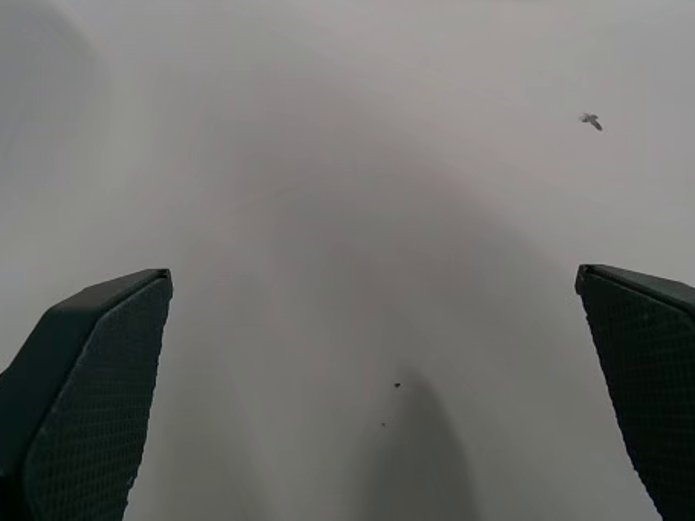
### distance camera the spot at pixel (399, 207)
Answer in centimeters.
18

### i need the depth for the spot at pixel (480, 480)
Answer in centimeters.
13

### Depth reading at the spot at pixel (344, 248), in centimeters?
16

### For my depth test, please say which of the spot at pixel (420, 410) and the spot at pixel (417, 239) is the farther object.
spot at pixel (417, 239)

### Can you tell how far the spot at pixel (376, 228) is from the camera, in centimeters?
17

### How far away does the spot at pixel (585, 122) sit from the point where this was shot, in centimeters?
22

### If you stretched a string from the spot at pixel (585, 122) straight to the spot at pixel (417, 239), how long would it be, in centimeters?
10

